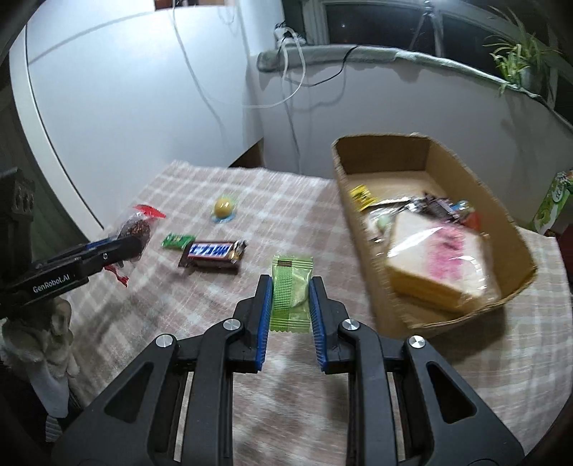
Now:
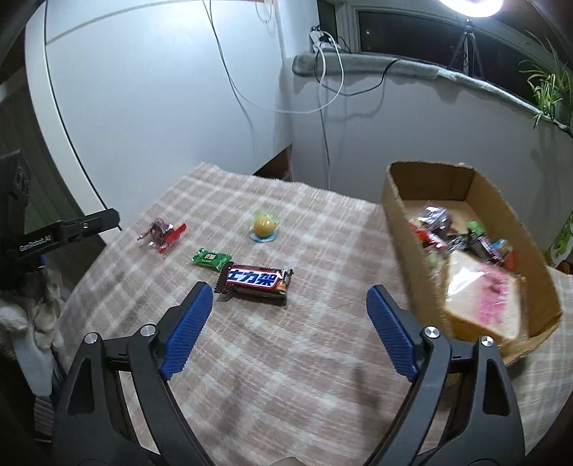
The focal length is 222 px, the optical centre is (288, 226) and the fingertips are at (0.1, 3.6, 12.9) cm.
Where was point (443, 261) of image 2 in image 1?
[391, 222]
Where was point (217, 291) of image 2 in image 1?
[181, 266]
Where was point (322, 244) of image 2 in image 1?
[275, 219]
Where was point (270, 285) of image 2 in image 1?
[223, 255]
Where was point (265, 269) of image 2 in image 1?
[220, 242]
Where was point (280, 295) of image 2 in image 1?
[232, 264]
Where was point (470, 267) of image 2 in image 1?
[421, 225]
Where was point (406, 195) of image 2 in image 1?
[359, 169]
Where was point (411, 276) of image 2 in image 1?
[358, 242]
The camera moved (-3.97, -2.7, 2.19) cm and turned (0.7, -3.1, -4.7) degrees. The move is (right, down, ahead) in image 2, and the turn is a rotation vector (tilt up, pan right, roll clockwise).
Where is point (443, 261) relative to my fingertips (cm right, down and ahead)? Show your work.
In image 1: (391, 222)
Lens distortion: too large to triangulate
Depth by eye: about 18.2 cm
Right of the camera: about 15.7 cm
Down from the camera: about 3.6 cm
From the fingertips = (right, down, depth) - fingertips = (15.7, 3.6, 18.2) - (0.1, 3.6, 12.9) = (15.6, 0.0, 5.3) cm
Between the fingers? no
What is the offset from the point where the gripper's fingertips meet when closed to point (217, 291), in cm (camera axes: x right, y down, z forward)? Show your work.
In image 1: (181, 266)
Lens distortion: small
Corrected for the turn = (181, 266) rotated by (-0.7, 3.1, 4.7) degrees = (192, 260)
Shift in y = 260 - 291 = -31 px
Pixels from centre = 260 - 226 = 34 px
Depth = (focal length * move down - pixels from centre * move ahead) / shift = (222 * (-2.7) - 34 * 2.19) / (-31) = (-599.4 - 74.46) / (-31) = -673.86 / (-31) = 21.7 cm
Right of the camera: about -7.4 cm
Down from the camera: about 6.8 cm
From the fingertips = (right, down, depth) - fingertips = (-7.4, 6.8, 21.7) - (0.1, 3.6, 12.9) = (-7.5, 3.2, 8.8) cm
Between the fingers? no
